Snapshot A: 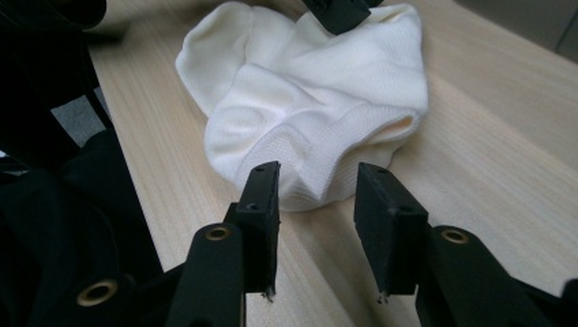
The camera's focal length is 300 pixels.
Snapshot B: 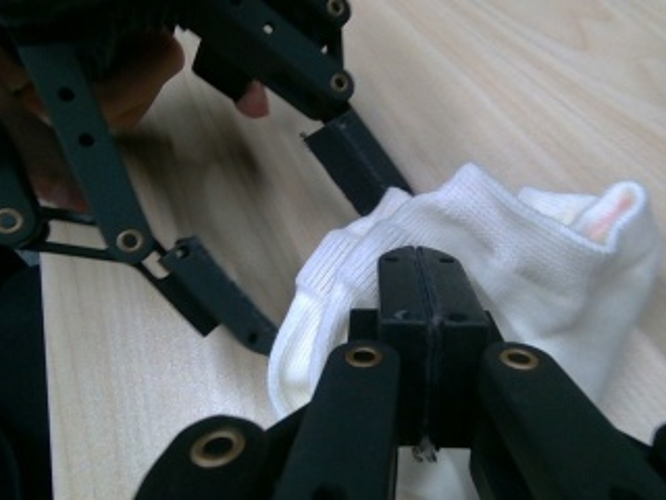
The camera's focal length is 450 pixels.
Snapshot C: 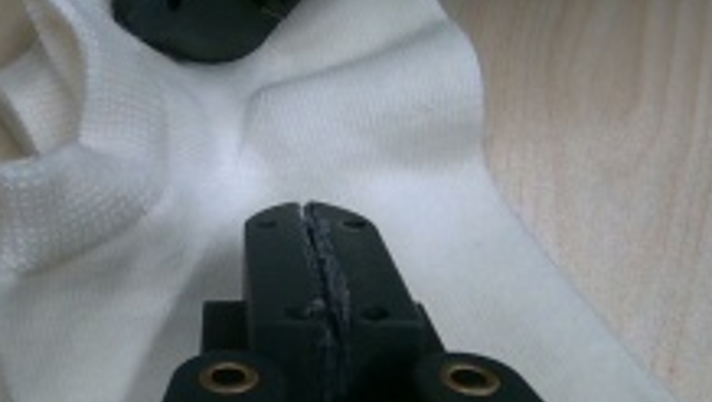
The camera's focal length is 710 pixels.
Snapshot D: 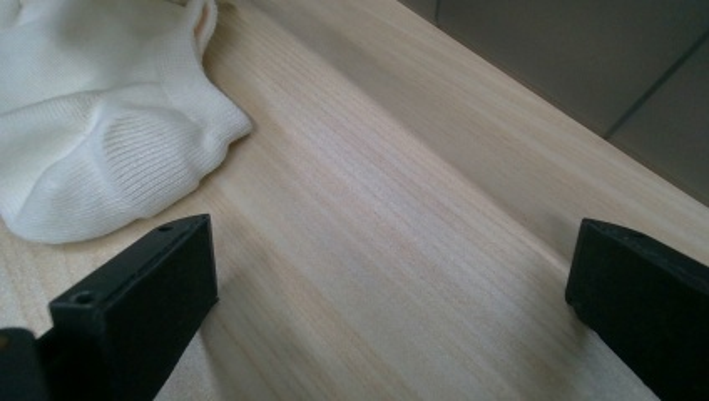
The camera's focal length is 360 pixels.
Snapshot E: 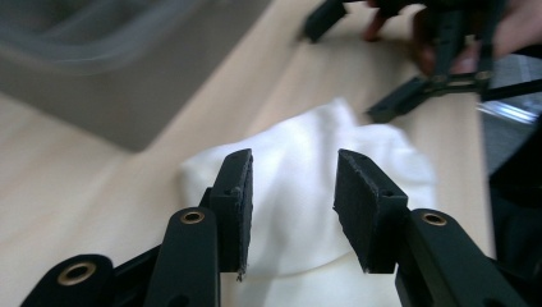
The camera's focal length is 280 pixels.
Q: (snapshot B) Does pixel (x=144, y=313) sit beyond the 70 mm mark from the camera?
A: Yes.
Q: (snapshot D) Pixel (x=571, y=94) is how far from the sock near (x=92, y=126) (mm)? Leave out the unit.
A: 145
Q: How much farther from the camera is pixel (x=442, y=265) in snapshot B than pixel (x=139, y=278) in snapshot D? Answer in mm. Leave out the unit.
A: 28
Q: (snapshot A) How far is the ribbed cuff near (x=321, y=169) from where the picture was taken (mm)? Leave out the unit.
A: 108
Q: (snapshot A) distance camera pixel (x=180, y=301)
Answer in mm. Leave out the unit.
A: 50
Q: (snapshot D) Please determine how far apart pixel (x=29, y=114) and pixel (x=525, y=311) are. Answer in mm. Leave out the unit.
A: 148
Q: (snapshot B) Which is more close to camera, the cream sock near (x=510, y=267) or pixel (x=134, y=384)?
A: cream sock near (x=510, y=267)
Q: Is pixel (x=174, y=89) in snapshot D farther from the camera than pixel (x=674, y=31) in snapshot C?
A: No.
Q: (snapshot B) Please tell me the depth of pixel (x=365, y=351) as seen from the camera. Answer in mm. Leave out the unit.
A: 66
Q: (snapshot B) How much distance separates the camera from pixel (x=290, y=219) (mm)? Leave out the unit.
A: 169
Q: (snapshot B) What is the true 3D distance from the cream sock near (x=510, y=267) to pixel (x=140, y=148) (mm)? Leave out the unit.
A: 177
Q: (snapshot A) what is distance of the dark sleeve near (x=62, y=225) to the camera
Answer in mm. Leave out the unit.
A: 203
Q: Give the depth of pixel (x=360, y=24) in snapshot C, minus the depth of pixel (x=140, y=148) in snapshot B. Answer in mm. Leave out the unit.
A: -95
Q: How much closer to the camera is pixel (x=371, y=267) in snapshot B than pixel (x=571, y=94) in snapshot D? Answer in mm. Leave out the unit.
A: 26
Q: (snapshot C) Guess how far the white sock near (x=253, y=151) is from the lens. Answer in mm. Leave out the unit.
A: 107
